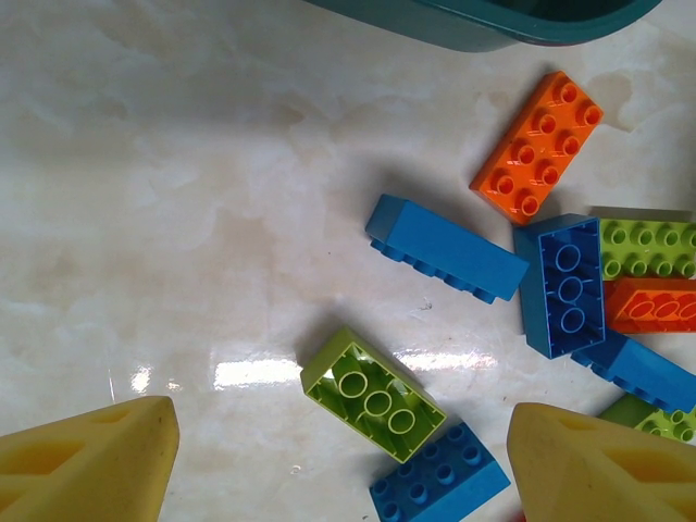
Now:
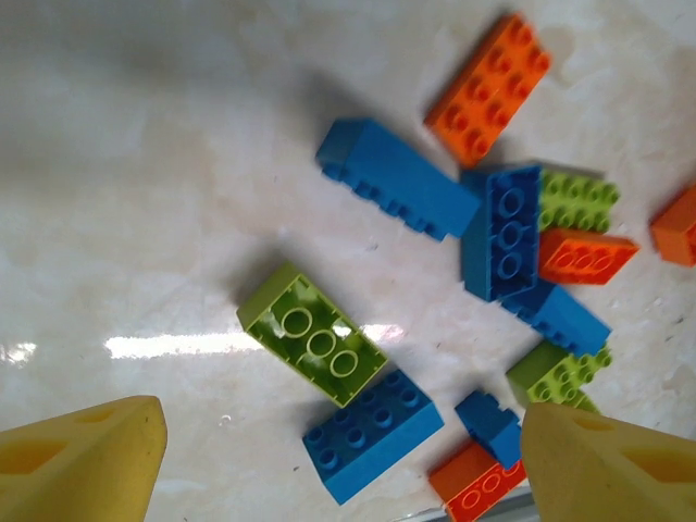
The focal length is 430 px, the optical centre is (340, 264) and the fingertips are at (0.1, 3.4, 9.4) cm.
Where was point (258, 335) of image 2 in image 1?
[318, 397]
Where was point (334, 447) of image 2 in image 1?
[397, 501]
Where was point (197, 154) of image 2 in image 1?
[259, 238]
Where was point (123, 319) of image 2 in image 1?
[205, 381]
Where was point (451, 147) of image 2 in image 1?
[500, 207]
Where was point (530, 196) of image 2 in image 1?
[588, 250]
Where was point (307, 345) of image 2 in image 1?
[364, 404]
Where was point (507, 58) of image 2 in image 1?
[550, 118]
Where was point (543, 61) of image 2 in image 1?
[592, 114]
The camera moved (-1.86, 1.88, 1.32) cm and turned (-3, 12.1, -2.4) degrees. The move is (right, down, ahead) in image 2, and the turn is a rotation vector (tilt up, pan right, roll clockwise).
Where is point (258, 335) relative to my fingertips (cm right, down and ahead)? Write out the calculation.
Same point in image 1: (318, 397)
Lens distortion: small
With the camera's turn undone = (318, 397) rotated by (3, -12.1, 2.4) degrees = (220, 374)
Disparity in y = 374 − 335 = 39 px
Pixels from centre = 374 − 264 = 110 px
Depth = (focal length × move down − pixels from centre × move ahead) / disparity = (430 × 1.88 − 110 × 1.32) / 39 = (808.4 − 145.2) / 39 = 663.2 / 39 = 17.0 cm
Right of the camera = (x − centre x) × depth / focal length = (258 − 340) × 17.0 / 430 = -3.2 cm
Down from the camera = (y − centre y) × depth / focal length = (335 − 264) × 17.0 / 430 = 2.8 cm
Offset = (right, down, depth) − fingertips = (-3.2, 2.8, 17.0) − (0.1, 3.4, 9.4) = (-3.3, -0.6, 7.6) cm
If I closed now, would that point be between the fingertips? no
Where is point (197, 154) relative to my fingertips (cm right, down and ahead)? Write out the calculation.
Same point in image 1: (259, 238)
Lens distortion: small
With the camera's turn undone = (259, 238) rotated by (3, -12.1, 2.4) degrees = (161, 207)
Disparity in y = 207 − 154 = 53 px
Pixels from centre = 207 − 264 = -57 px
Depth = (focal length × move down − pixels from centre × move ahead) / disparity = (430 × 1.88 − (-57) × 1.32) / 53 = (808.4 − (-75.24)) / 53 = 883.64 / 53 = 16.7 cm
Right of the camera = (x − centre x) × depth / focal length = (197 − 340) × 16.7 / 430 = -5.6 cm
Down from the camera = (y − centre y) × depth / focal length = (154 − 264) × 16.7 / 430 = -4.3 cm
Offset = (right, down, depth) − fingertips = (-5.6, -4.3, 16.7) − (0.1, 3.4, 9.4) = (-5.7, -7.7, 7.3) cm
If I closed now, would that point be between the fingertips? no
